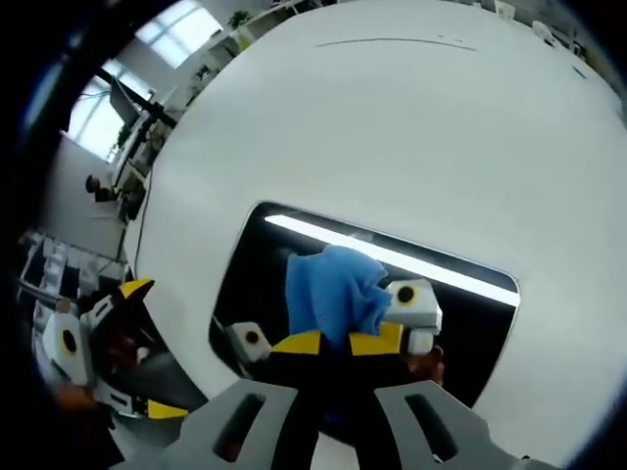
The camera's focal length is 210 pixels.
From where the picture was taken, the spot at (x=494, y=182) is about 0.118 metres away.
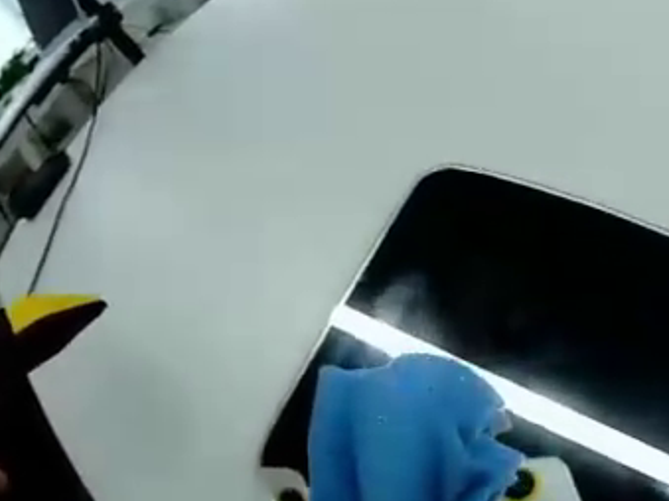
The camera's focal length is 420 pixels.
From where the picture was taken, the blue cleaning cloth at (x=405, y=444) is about 0.100 metres away.
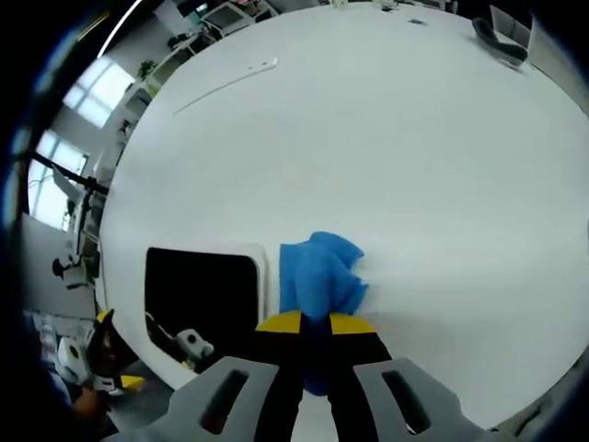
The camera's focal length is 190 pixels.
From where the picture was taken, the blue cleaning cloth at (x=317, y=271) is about 0.105 metres away.
